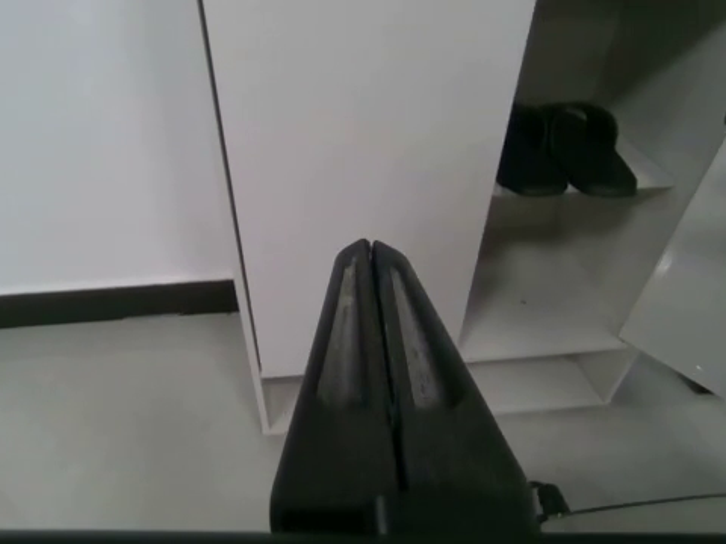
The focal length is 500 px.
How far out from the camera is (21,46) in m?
0.493

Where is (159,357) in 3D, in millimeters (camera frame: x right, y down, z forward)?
(-289, 121, 680)

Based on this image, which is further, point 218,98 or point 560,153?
point 560,153

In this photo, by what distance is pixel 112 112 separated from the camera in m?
0.553

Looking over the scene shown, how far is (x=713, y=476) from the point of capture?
61.2 centimetres

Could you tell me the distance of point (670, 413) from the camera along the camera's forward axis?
2.219ft

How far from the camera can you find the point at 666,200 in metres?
0.528

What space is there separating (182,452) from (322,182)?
38.9cm

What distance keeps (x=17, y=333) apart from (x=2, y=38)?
16.31 inches

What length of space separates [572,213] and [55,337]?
770 millimetres

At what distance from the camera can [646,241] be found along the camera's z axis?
1.833ft

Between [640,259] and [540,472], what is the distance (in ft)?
0.895

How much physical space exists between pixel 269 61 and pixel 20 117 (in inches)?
15.16

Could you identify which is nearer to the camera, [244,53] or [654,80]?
[244,53]

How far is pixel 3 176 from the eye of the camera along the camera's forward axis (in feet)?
1.903

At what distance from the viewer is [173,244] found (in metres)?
0.685

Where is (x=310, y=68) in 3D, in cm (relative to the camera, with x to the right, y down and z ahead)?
(-3.8, -14.3, 34.7)

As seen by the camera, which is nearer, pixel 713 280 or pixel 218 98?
pixel 218 98

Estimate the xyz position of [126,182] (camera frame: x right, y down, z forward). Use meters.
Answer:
(-0.303, -0.115, 0.612)

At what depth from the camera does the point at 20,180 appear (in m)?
0.588

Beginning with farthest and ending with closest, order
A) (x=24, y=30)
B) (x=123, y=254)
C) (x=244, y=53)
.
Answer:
(x=123, y=254) > (x=24, y=30) > (x=244, y=53)

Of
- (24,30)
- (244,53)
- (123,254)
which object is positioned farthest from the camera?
(123,254)

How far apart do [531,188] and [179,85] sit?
395 mm
